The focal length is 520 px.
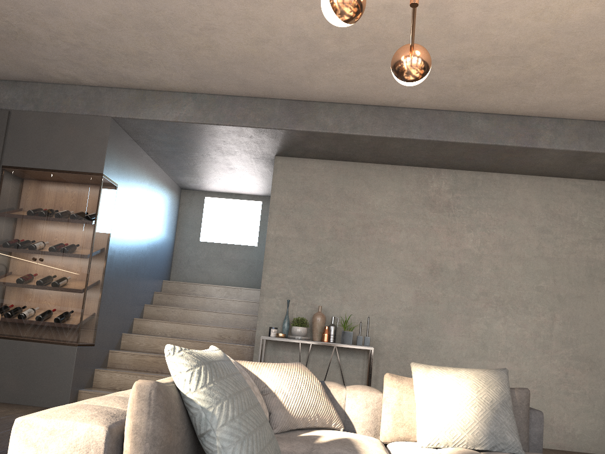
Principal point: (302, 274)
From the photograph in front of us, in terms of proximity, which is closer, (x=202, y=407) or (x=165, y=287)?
(x=202, y=407)

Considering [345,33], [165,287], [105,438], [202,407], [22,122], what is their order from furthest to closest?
[165,287] > [22,122] > [345,33] > [202,407] > [105,438]

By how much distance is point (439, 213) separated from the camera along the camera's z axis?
17.9ft

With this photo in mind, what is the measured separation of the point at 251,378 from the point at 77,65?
142 inches

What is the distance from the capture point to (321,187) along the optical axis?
219 inches

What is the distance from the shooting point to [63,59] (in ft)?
15.1

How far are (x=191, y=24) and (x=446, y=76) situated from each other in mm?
2048

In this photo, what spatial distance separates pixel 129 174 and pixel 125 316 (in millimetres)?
1554

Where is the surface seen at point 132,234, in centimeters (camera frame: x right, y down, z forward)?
(-188, -45, 577)

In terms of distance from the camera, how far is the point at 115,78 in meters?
4.85

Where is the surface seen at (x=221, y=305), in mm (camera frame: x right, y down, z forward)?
(-1023, 383, 6570)

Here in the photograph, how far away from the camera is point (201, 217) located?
7324 mm

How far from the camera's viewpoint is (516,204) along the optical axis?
5.44 metres

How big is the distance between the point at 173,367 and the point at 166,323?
15.5ft

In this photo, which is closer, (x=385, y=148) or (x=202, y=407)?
(x=202, y=407)

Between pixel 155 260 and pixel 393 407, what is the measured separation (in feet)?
14.9

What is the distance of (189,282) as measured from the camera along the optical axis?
7.22 metres

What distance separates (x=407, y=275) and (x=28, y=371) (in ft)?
12.3

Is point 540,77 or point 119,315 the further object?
point 119,315

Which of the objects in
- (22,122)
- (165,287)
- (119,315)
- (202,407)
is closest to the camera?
(202,407)

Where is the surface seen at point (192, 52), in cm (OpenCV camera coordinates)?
(-89, -182, 426)

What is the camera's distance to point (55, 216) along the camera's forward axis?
4.92 m

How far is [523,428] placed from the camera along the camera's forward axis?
2.76 m
